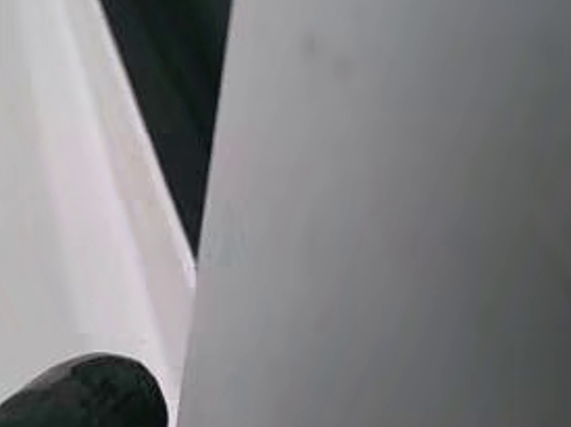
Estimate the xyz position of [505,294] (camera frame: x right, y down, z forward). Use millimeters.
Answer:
(13, 5, 52)

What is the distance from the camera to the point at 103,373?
0.270 ft

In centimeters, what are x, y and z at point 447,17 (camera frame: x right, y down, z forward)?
(0.9, -1.1, 4.7)

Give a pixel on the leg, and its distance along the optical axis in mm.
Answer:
(519, 217), 50 mm

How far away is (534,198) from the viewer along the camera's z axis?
0.161 ft

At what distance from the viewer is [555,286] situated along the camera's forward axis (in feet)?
0.168

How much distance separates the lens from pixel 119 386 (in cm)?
8.1

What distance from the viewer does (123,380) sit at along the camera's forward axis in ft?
0.271

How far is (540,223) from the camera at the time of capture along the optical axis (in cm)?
5.0

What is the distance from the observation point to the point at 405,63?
4.9cm

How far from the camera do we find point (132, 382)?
8.3 cm
